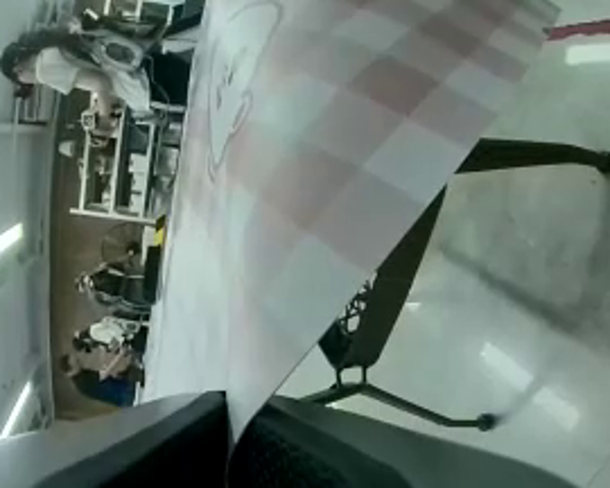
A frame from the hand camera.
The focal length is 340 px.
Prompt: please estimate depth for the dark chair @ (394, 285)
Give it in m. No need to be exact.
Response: Estimated at 0.52 m.

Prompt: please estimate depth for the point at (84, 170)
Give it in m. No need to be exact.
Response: Estimated at 3.73 m.

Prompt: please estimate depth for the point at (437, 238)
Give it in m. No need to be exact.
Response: Estimated at 0.92 m.

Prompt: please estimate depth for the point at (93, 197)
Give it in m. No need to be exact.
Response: Estimated at 3.99 m.

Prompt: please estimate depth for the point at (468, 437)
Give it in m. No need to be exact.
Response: Estimated at 0.71 m.

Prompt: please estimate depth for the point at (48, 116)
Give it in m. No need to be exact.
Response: Estimated at 3.68 m.

